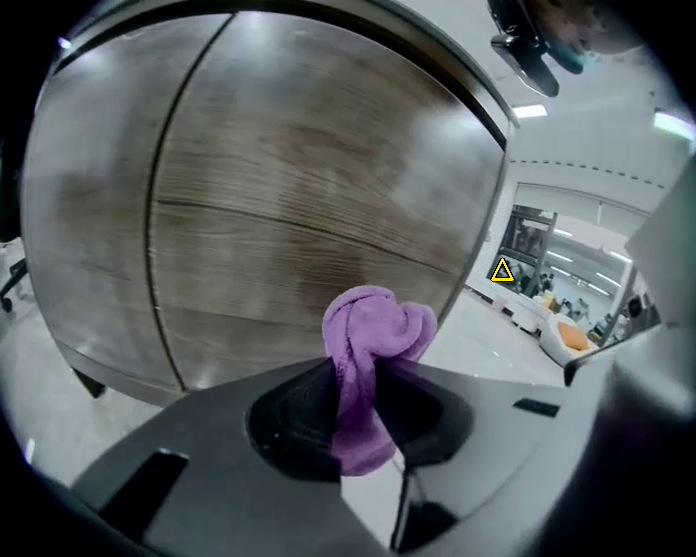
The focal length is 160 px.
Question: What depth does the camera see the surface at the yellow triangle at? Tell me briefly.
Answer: About 2.65m from the camera.

